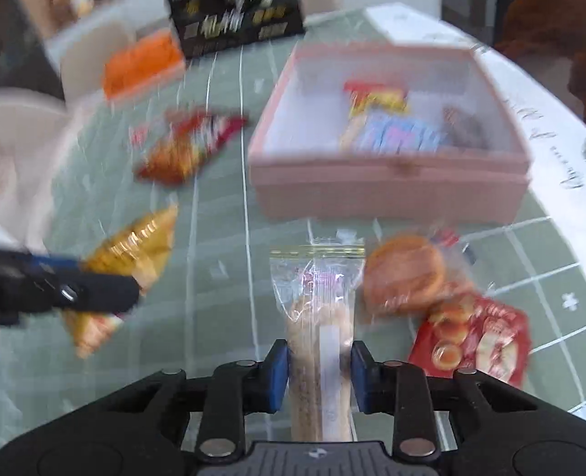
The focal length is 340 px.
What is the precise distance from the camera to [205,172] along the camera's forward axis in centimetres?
33.7

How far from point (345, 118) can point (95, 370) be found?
0.34 meters

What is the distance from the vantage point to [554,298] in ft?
0.60

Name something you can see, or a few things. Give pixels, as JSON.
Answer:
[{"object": "clear-wrapped bar", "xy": [319, 348]}]

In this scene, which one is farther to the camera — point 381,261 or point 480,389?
point 381,261

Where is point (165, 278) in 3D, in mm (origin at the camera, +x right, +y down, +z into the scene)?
(-105, 32, 265)

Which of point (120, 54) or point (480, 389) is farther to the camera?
point (120, 54)

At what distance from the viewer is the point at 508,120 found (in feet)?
0.70

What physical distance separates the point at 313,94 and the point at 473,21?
3.13 metres

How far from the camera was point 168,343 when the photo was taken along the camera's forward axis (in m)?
0.23

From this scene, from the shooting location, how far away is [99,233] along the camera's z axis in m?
0.32

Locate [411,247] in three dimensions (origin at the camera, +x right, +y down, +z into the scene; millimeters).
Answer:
(74, 5, 204)

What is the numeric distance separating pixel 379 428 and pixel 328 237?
0.14 m

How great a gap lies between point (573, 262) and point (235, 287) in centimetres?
26.2

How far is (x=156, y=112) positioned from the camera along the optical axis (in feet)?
1.51

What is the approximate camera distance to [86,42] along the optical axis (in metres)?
1.01

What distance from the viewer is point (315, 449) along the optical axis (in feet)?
0.17

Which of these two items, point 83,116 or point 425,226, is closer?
point 425,226
